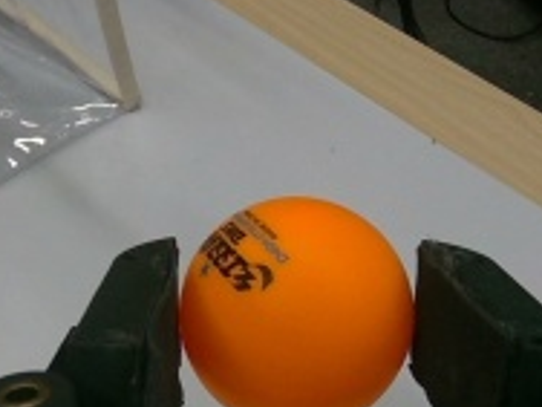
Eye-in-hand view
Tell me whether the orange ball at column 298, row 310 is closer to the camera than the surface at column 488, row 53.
Yes
